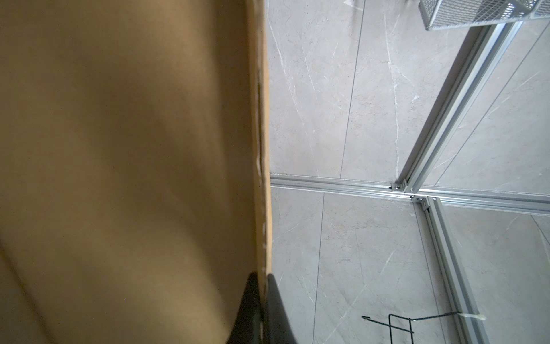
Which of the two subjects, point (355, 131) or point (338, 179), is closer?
point (355, 131)

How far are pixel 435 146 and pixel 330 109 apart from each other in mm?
252

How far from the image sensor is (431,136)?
17.09 inches

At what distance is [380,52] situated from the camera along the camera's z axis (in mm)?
356

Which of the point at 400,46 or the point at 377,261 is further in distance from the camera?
the point at 377,261

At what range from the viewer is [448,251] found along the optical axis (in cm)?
45.9

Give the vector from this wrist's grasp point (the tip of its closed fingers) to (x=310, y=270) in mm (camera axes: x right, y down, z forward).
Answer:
(128, 194, 417)

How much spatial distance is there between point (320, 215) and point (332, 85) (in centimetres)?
35.3

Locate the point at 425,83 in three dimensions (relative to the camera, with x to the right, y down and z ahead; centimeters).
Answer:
(31.7, -16.2, 37.5)

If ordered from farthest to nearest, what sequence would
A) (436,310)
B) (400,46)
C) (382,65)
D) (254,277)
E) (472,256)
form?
(472,256) → (436,310) → (382,65) → (400,46) → (254,277)

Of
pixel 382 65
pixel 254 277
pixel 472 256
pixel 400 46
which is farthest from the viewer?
pixel 472 256

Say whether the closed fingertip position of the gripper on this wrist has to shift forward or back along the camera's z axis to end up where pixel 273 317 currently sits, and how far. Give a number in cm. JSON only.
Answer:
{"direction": "back", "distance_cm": 3.0}

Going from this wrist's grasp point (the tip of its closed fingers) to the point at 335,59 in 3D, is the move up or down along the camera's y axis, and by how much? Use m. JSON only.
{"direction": "up", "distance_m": 0.260}

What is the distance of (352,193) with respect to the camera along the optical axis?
2.024ft

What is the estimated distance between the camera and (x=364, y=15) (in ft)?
1.063

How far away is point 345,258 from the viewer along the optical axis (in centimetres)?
51.3

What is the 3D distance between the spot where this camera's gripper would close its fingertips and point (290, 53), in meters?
0.413

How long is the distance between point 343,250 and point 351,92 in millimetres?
380

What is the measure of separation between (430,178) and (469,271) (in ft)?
0.716

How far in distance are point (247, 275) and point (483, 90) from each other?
521 millimetres

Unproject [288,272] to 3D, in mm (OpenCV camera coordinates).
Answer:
(69, 254, 520)

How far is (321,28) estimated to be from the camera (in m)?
0.352

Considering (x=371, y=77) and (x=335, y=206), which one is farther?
(x=335, y=206)

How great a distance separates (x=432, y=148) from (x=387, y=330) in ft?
1.272

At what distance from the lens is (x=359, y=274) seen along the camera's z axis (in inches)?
19.05

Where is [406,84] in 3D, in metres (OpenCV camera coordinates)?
(0.288, -0.164, 0.384)

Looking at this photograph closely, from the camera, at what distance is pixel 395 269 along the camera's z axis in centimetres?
47.6
